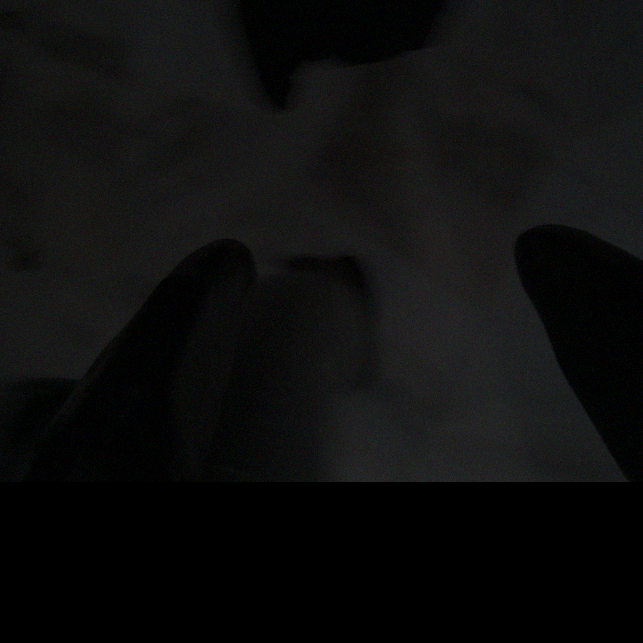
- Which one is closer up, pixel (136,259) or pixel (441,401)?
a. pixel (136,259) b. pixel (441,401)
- b
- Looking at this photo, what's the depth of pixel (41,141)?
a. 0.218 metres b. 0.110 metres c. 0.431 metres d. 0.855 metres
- d
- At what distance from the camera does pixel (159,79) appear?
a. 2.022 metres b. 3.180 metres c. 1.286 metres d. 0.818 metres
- d
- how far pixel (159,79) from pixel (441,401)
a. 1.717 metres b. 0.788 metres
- b
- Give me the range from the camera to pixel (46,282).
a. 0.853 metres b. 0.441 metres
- a
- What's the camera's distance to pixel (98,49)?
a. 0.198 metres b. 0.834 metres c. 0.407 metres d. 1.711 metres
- b
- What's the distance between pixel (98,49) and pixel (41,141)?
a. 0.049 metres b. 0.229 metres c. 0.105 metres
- b
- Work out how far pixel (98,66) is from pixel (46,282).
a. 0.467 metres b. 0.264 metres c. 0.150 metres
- a
